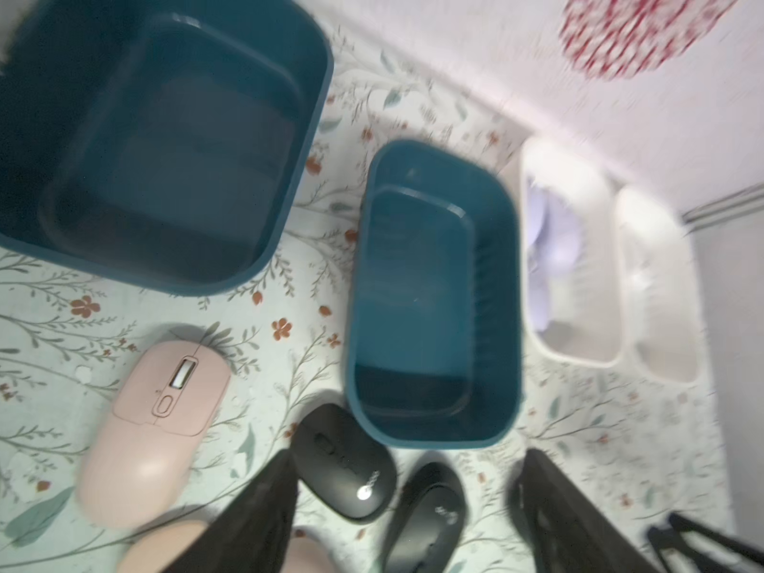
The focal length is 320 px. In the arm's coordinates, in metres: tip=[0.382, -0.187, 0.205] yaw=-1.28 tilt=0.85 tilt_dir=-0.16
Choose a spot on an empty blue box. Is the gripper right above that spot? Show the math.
Empty blue box: pixel (504, 297)
Going straight down, the gripper lands at: (309, 411)
Offset right in the image ≈ 0.175 m
Offset up in the image ≈ 0.098 m
Image right, in the arm's axes = (cos(yaw), sin(yaw)) = (cos(-1.28), sin(-1.28)) = (0.287, -0.958)
Image up, in the arm's axes = (-sin(yaw), cos(yaw)) = (0.958, 0.287)
Move = offset right · image right + offset up · image up = 0.175 · (0.287, -0.958) + 0.098 · (0.958, 0.287) = (0.144, -0.140) m
Target = tip + move = (0.382, -0.187) + (0.144, -0.140) = (0.526, -0.327) m
Distance to move = √(0.144² + (-0.140)²) = 0.201 m
Lined up (within 0.02 m)? 0.201 ≥ 0.02, so no
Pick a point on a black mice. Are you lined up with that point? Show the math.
Black mice: pixel (344, 461)
Going straight down, the gripper lands at: (309, 411)
Offset right in the image ≈ 0.026 m
Offset up in the image ≈ -0.034 m
Image right, in the arm's axes = (cos(yaw), sin(yaw)) = (cos(-1.28), sin(-1.28)) = (0.287, -0.958)
Image up, in the arm's axes = (-sin(yaw), cos(yaw)) = (0.958, 0.287)
Move = offset right · image right + offset up · image up = 0.026 · (0.287, -0.958) + (-0.034) · (0.958, 0.287) = (-0.025, -0.035) m
Target = tip + move = (0.382, -0.187) + (-0.025, -0.035) = (0.357, -0.222) m
Distance to move = √((-0.025)² + (-0.035)²) = 0.043 m
Lined up (within 0.02 m)? 0.043 ≥ 0.02, so no
